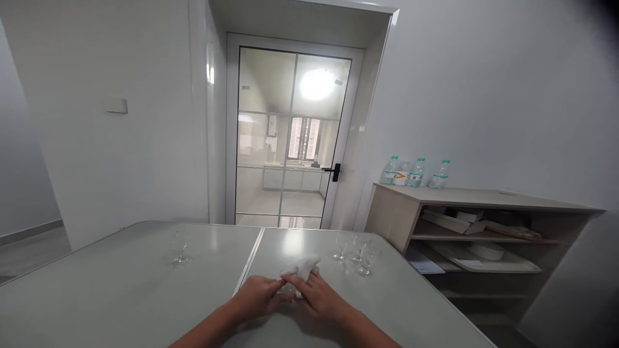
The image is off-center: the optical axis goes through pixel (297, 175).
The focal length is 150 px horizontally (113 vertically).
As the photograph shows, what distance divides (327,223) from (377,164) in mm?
714

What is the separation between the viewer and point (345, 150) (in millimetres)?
1026

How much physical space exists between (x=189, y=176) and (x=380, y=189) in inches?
42.44

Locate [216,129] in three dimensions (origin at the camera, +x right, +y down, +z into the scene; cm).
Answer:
(-51.5, -38.6, 95.8)

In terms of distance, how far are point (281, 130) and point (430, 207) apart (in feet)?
9.497

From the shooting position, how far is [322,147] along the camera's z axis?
353.6 cm

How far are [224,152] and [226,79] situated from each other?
0.563m

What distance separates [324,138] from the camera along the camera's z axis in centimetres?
343.3

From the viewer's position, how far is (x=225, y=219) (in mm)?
1171

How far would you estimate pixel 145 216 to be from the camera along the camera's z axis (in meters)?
0.916

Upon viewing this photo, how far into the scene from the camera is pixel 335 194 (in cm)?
112.4

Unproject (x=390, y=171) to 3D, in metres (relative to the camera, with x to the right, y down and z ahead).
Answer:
(0.525, -0.020, 0.840)

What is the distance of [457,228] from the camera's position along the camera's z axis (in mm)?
722

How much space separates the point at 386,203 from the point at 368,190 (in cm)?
15.0

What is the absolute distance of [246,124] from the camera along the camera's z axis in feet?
9.649

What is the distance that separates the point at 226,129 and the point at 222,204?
0.719 m

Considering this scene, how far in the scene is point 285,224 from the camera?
4.091m

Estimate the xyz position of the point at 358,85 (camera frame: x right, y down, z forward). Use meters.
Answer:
(0.359, -0.700, 0.882)
